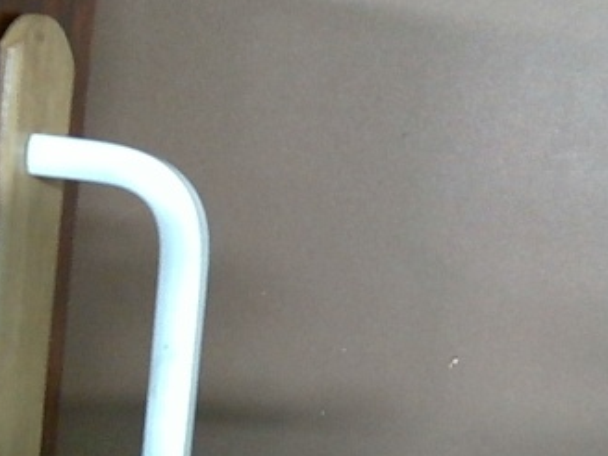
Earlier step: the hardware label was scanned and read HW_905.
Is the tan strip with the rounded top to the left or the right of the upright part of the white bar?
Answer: Left
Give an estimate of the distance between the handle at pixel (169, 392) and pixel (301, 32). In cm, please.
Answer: 18 centimeters.
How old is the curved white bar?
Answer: The photo can't show how old the bar is.
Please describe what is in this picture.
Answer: A curved white handle sticks out from a tan strip with a rounded top, in front of a plain brownish-grey surface.
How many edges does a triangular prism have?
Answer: A triangular prism has nine edges.
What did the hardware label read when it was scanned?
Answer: The hardware label read HW_905.
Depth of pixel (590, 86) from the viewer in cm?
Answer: 27 centimeters.
